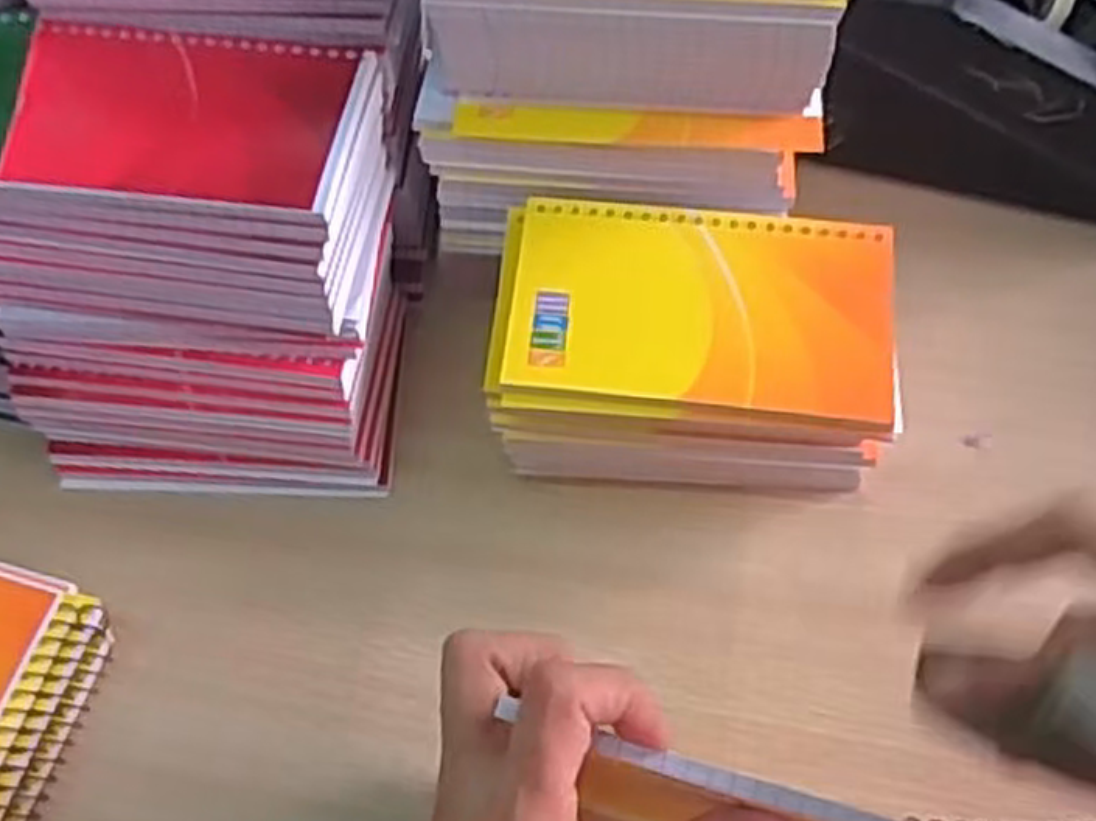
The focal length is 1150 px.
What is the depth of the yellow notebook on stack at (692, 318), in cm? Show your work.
Edge pixels: (494, 304), (896, 337)
Real span ≈ 13.8 cm
Span in pixels = √((896 − 494)² + (337 − 304)²) = 403 px
Distance = focal length × real span ÷ span in pixels = 1150 × 13.8 ÷ 403 = 39.4 cm
